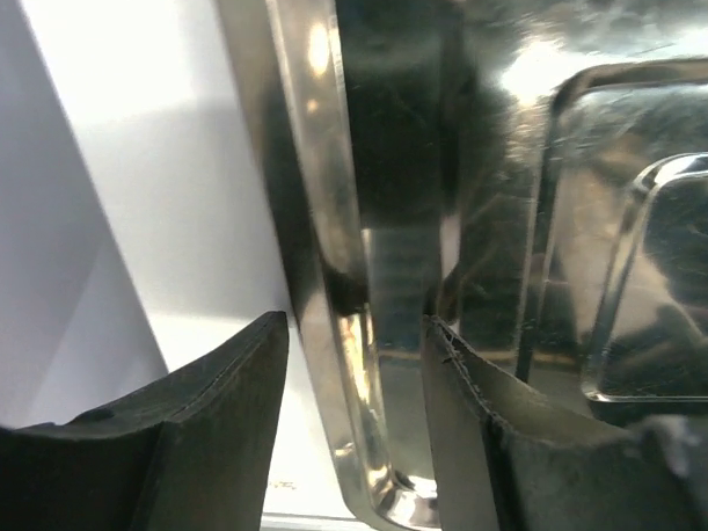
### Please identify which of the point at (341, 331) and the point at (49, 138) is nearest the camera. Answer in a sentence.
The point at (49, 138) sits closer.

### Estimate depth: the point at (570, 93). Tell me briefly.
Looks like 4 inches.

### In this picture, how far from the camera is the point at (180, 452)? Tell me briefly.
Approximately 3 inches.

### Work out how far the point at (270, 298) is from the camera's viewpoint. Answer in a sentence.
It's roughly 6 inches from the lens.

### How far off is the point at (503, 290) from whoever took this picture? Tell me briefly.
Approximately 5 inches.

